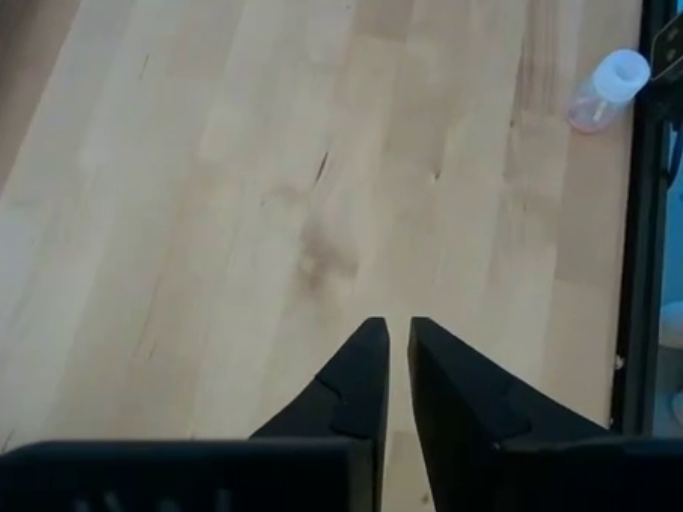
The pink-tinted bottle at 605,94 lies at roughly 33.5 cm from the camera.
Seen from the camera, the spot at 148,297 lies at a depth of 35.9 cm.
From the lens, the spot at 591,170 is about 37.6 cm away.
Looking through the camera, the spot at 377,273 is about 35.8 cm away.
